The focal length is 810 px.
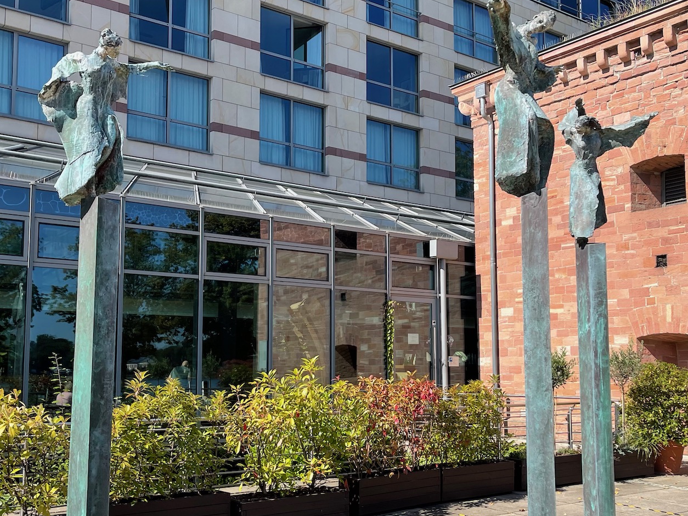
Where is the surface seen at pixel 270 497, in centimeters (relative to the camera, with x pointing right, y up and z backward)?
(-74, -241, -810)

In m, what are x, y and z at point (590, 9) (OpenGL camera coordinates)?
(9.51, 9.55, -31.60)

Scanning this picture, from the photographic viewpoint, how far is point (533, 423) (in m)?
5.17

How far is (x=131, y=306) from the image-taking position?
586 inches

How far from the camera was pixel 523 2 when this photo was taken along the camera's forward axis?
1138 inches

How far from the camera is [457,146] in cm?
2612

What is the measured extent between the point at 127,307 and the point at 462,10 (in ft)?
56.2

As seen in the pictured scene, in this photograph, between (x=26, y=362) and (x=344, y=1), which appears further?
(x=344, y=1)

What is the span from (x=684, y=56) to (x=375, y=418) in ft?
32.8

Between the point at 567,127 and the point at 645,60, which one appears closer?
the point at 567,127

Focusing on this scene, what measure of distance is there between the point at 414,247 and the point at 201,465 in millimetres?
12208

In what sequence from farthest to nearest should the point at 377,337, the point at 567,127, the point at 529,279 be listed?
the point at 377,337, the point at 567,127, the point at 529,279

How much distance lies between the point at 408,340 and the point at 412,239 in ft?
7.80

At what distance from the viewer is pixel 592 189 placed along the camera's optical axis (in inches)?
299

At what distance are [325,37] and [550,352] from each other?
63.4 feet

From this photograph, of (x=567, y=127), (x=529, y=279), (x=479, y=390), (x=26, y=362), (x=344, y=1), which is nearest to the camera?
(x=529, y=279)

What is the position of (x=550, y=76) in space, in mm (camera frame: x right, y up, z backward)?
(1433, 1262, -5685)

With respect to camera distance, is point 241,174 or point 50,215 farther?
point 241,174

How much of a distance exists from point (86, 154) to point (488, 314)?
46.4 feet

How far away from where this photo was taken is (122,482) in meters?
7.04

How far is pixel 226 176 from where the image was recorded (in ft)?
63.2

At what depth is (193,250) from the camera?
1541cm

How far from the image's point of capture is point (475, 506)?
9.36 meters
